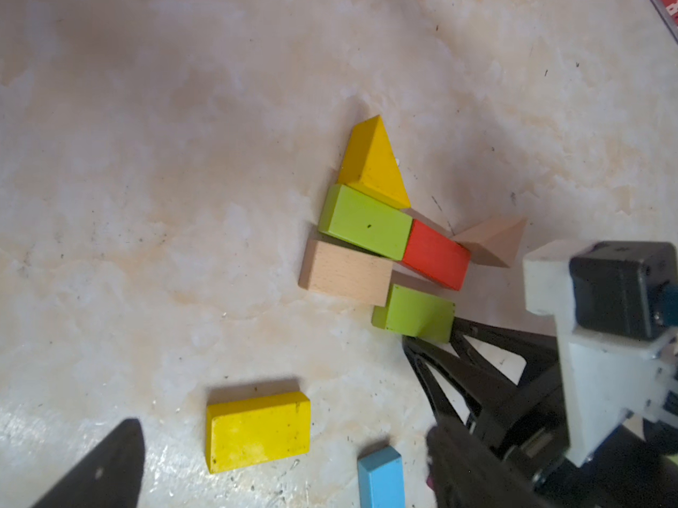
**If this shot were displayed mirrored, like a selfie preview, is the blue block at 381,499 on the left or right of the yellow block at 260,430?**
left

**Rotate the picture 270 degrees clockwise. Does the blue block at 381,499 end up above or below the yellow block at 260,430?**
above

